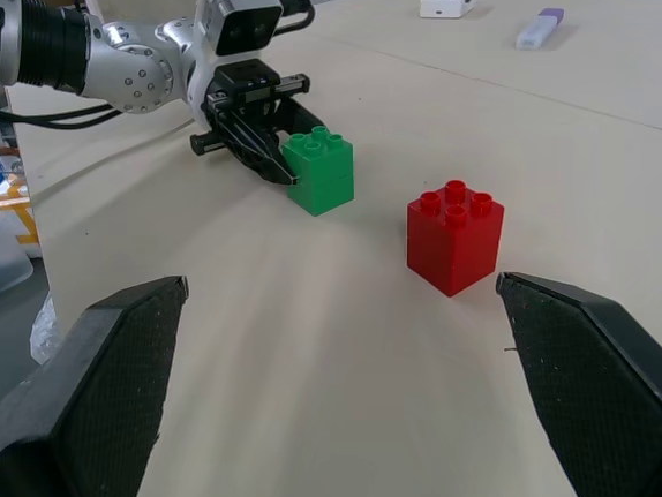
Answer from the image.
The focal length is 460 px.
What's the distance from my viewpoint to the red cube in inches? 7.7 inches
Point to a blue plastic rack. Not visible
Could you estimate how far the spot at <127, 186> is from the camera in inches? 13.3 inches
